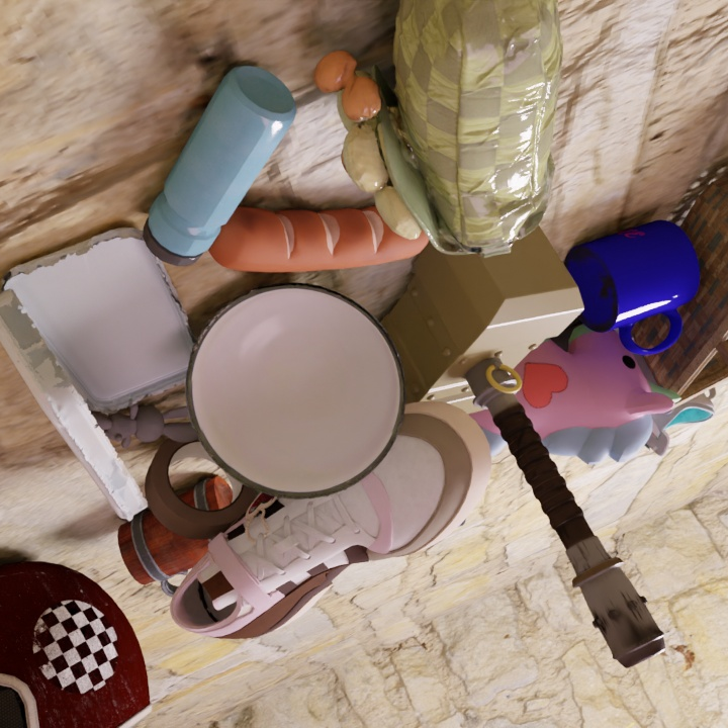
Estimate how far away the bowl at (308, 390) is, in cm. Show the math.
Edge pixels: (186, 390), (403, 390)
Physical span ~ 15.7 cm
Apparent span = 403 - 186 = 217 px
Focal length ~ 930 px
Depth = focal length * physical span / apparent span = 930 * 15.7 / 217 = 67.3 cm
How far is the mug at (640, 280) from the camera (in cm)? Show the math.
Edge pixels: (564, 264), (699, 264)
Physical span ~ 11.8 cm
Apparent span = 699 - 564 = 135 px
Depth = focal length * physical span / apparent span = 930 * 11.8 / 135 = 81.3 cm
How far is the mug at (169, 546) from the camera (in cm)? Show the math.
Edge pixels: (123, 561), (233, 496)
Physical span ~ 13.0 cm
Apparent span = sqrt((233 - 123)**2 + (561 - 496)**2) = 128 px
Depth = focal length * physical span / apparent span = 930 * 13.0 / 128 = 94.5 cm
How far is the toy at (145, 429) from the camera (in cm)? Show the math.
Edge pixels: (100, 428), (189, 421)
Physical span ~ 7.1 cm
Apparent span = sqrt((189 - 100)**2 + (428 - 421)**2) = 89 px
Depth = focal length * physical span / apparent span = 930 * 7.1 / 89 = 74.2 cm
